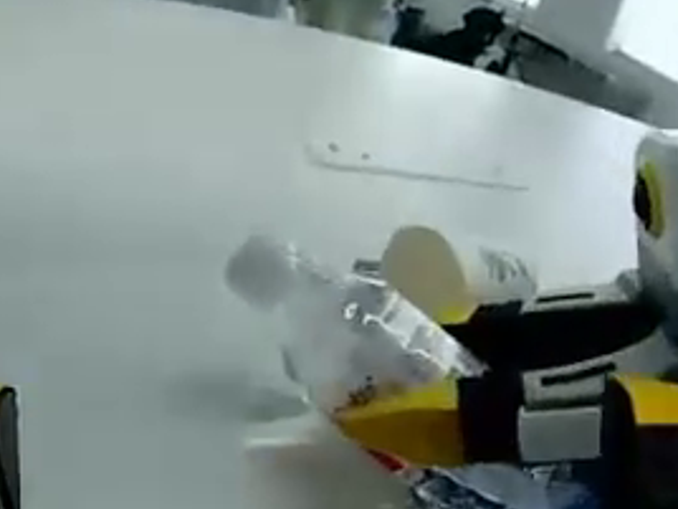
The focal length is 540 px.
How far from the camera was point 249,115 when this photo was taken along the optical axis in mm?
533

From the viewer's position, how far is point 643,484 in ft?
0.246

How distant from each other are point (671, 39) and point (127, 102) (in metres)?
2.799

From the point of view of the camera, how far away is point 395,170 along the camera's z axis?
0.539 meters

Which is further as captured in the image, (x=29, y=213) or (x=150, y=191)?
(x=150, y=191)

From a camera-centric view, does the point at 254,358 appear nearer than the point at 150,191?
Yes

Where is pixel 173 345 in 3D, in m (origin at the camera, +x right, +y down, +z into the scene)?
(-0.083, 0.048, 0.262)

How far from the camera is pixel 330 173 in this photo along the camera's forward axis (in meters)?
0.482

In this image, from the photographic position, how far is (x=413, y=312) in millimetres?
222

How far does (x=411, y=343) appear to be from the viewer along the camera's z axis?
206 mm

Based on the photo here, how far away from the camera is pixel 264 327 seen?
0.975 feet

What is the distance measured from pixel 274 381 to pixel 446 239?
0.384 ft

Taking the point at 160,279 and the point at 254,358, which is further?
the point at 160,279

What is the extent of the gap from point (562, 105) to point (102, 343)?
1.283m

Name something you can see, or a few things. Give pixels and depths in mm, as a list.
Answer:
- bottle (332, 322): 209 mm
- paper cup (451, 269): 281 mm

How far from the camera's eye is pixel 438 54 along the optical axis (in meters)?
2.598

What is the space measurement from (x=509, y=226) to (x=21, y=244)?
1.418ft

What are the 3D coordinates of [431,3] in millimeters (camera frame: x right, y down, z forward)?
(539, -1370, 2725)
